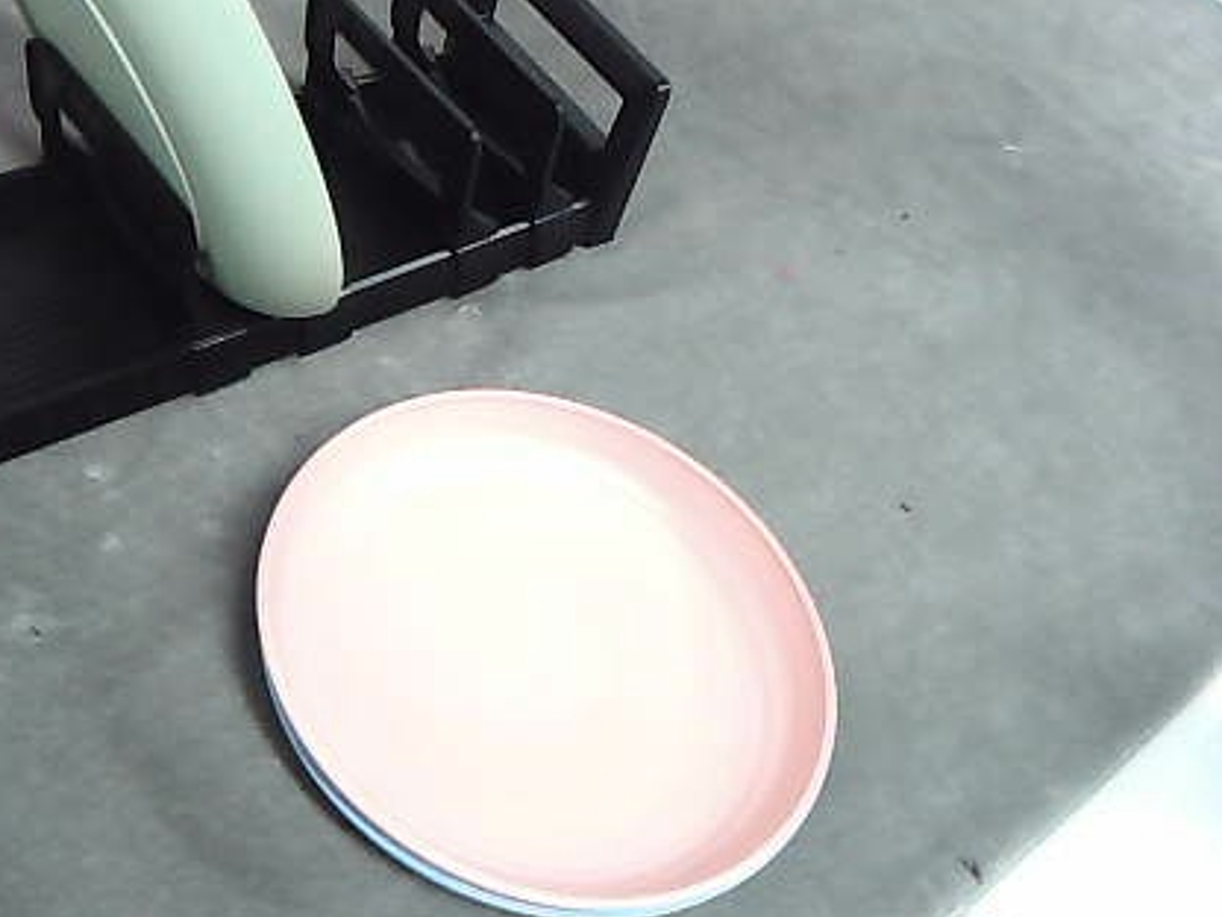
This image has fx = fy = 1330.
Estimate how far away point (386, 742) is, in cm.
43.6
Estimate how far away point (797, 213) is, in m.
0.65
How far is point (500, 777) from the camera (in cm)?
44.0
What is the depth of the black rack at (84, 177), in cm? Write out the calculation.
Actual size ~ 13.1 cm
Edges: (33, 43), (168, 397)
Size in pixels = sqrt((168 - 33)**2 + (397 - 43)**2) = 379 px
Distance from the camera = focal length * actual size / size in pixels = 1330 * 13.1 / 379 = 46.0 cm
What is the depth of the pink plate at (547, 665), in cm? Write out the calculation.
Actual size ~ 20.1 cm
Edges: (295, 477), (792, 832)
Size in pixels = sqrt((792 - 295)**2 + (832 - 477)**2) = 611 px
Distance from the camera = focal length * actual size / size in pixels = 1330 * 20.1 / 611 = 43.8 cm
